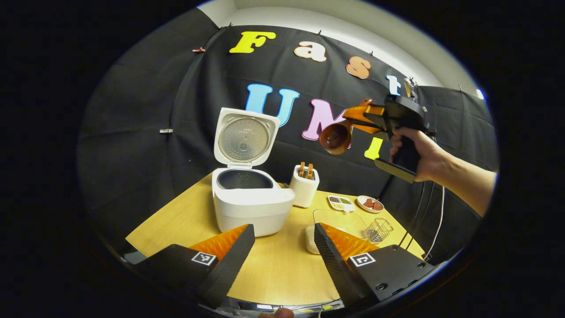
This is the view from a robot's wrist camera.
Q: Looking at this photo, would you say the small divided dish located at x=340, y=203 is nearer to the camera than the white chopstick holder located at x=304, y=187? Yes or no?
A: No
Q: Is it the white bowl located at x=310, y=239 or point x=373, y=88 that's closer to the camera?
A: The white bowl located at x=310, y=239
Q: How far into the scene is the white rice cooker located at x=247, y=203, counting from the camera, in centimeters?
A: 31.9 centimeters
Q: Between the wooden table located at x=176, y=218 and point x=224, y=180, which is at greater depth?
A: Point x=224, y=180
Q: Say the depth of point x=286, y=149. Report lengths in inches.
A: 35.1 inches
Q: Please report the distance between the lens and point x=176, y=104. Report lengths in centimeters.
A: 69.3 centimeters
